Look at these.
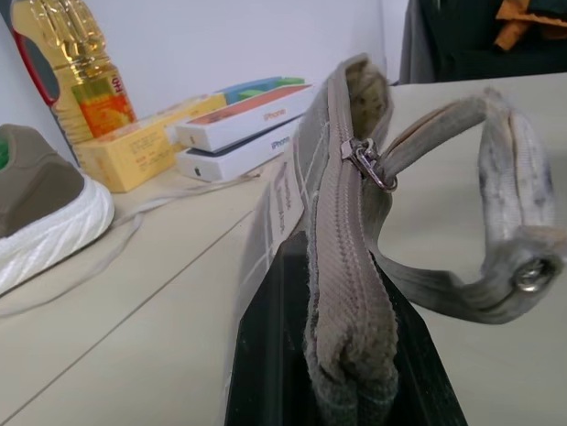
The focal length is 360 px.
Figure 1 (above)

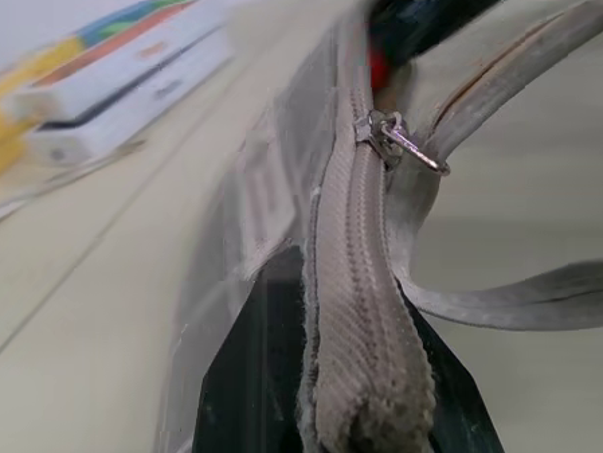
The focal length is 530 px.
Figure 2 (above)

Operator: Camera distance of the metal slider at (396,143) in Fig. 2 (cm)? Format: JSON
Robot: {"estimate_cm": 8.8}
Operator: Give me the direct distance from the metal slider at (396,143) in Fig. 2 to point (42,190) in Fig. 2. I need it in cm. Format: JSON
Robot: {"estimate_cm": 34.5}
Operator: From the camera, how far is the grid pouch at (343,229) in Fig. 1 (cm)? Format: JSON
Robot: {"estimate_cm": 6.7}
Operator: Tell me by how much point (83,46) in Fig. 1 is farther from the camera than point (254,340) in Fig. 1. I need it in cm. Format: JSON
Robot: {"estimate_cm": 39.1}
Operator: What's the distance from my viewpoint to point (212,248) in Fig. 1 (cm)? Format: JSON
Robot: {"estimate_cm": 27.4}
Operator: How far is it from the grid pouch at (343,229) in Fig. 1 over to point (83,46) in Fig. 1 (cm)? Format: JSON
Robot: {"estimate_cm": 51.6}
